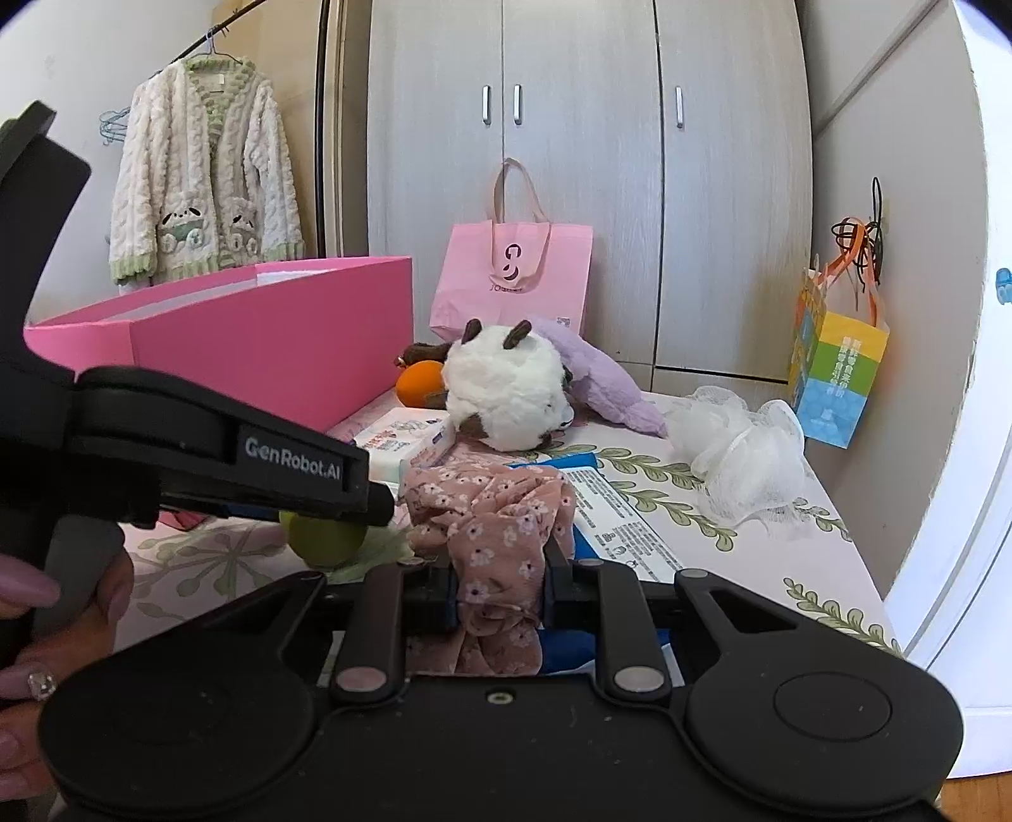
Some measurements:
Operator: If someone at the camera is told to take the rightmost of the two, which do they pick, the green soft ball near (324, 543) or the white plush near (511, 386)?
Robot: the white plush
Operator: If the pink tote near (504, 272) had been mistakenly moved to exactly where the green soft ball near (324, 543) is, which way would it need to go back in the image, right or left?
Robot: right
